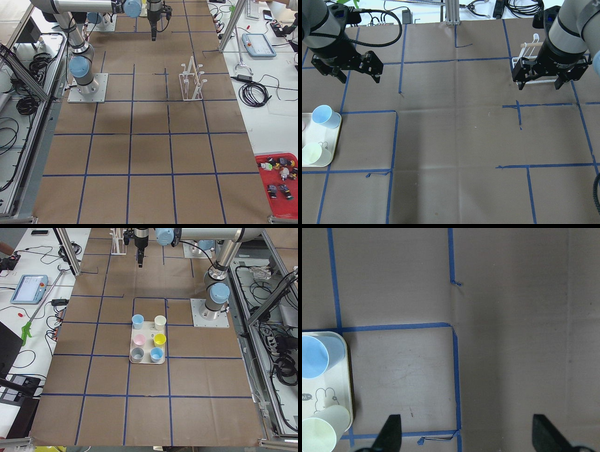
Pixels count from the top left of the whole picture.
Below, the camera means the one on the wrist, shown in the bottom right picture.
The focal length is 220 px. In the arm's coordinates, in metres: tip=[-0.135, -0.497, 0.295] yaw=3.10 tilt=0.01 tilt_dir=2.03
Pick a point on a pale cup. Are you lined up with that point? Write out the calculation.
Pale cup: at (323, 435)
Spot straight below the gripper: (457, 351)
Error right in the image ≈ -0.279 m
Error up in the image ≈ -0.166 m
Image right, in the arm's axes = (cos(yaw), sin(yaw)) = (cos(3.10), sin(3.10)) = (-0.999, 0.042)
Image up, in the arm's axes = (-sin(yaw), cos(yaw)) = (-0.042, -0.999)
Move = error right · image right + error up · image up = -0.279 · (-0.999, 0.042) + (-0.166) · (-0.042, -0.999) = (0.286, 0.154) m
New position = tip + move = (-0.135, -0.497) + (0.286, 0.154) = (0.151, -0.343) m
Distance to move = √(0.286² + 0.154²) = 0.325 m
Lined up (within 0.02 m)? 0.325 ≥ 0.02, so no
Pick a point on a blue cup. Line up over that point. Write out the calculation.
Blue cup: at (316, 359)
Spot straight below the gripper: (457, 351)
Error right in the image ≈ -0.292 m
Error up in the image ≈ -0.010 m
Image right, in the arm's axes = (cos(yaw), sin(yaw)) = (cos(3.10), sin(3.10)) = (-0.999, 0.042)
Image up, in the arm's axes = (-sin(yaw), cos(yaw)) = (-0.042, -0.999)
Move = error right · image right + error up · image up = -0.292 · (-0.999, 0.042) + (-0.010) · (-0.042, -0.999) = (0.292, -0.002) m
New position = tip + move = (-0.135, -0.497) + (0.292, -0.002) = (0.157, -0.499) m
Distance to move = √(0.292² + (-0.002)²) = 0.292 m
Lined up already (within 0.02 m)? 0.292 ≥ 0.02, so no
